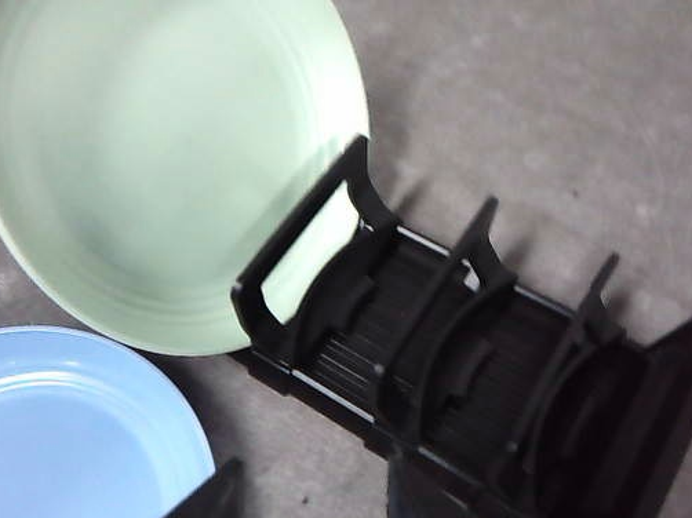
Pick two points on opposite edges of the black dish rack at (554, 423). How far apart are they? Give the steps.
Real span ≈ 18.1 cm
Edge pixels: (254, 258), (687, 448)
Span in the image = √((687 − 254)² + (448 − 258)²) = 473 px
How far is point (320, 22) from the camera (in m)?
0.32
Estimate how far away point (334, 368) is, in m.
0.32
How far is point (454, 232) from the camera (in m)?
0.36
